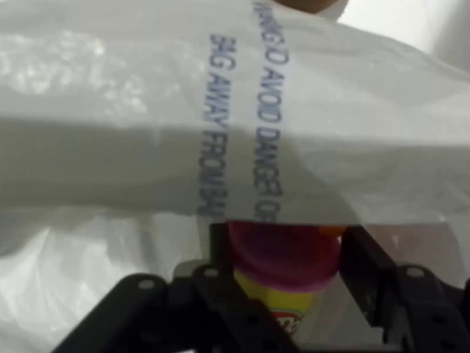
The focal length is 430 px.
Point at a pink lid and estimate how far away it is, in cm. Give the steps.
Location: (286, 253)
Edges: (236, 254), (337, 260)
Apparent size = √((337 − 236)² + (260 − 254)²) = 101 px
Physical size ≈ 3.7 cm
Distance = focal length × physical size / apparent size = 430 × 3.7 / 101 = 15.8 cm
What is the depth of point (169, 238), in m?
0.206
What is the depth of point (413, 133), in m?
0.111
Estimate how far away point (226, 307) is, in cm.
10.0
